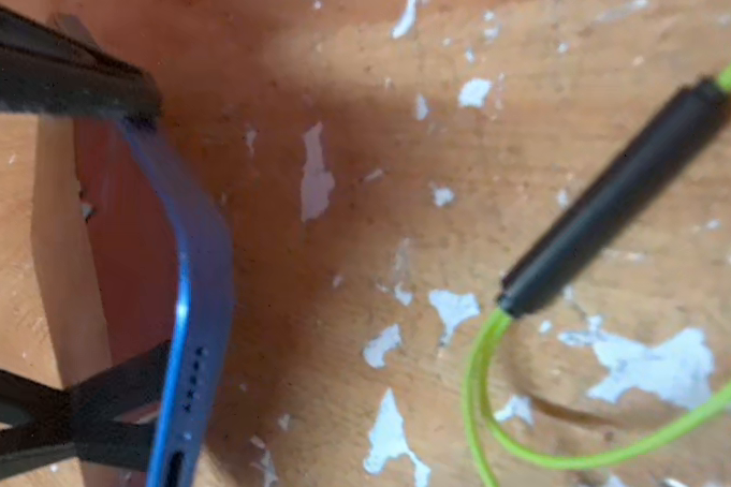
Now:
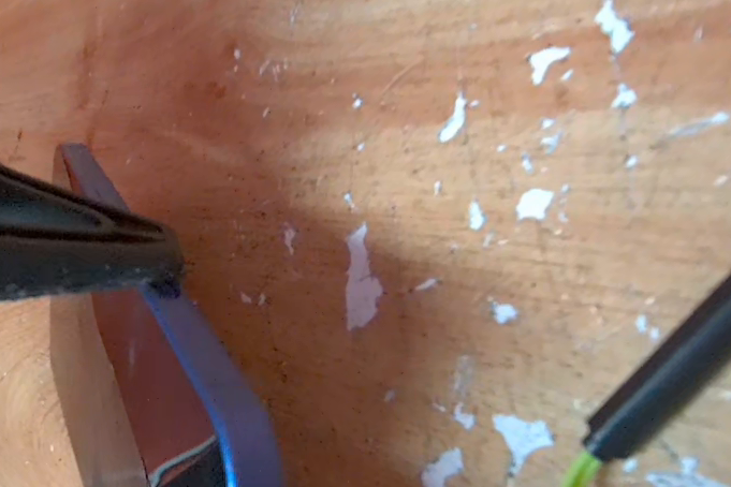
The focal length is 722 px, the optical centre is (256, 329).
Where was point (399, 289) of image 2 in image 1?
[350, 180]
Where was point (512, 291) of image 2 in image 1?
[450, 175]
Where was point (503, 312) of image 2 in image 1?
[442, 196]
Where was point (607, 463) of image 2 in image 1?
[517, 319]
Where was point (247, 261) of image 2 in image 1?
[211, 163]
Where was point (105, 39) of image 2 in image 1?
out of view
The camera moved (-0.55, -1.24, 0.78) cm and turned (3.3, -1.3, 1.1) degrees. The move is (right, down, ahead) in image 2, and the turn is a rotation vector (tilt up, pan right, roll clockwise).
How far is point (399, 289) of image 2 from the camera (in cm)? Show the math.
In image 1: (350, 180)
Lens distortion: small, but non-square pixels can throw off triangulation
Depth ≈ 13.6 cm
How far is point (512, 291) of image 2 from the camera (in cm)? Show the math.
In image 1: (450, 175)
Lens distortion: small, but non-square pixels can throw off triangulation
Depth ≈ 11.7 cm
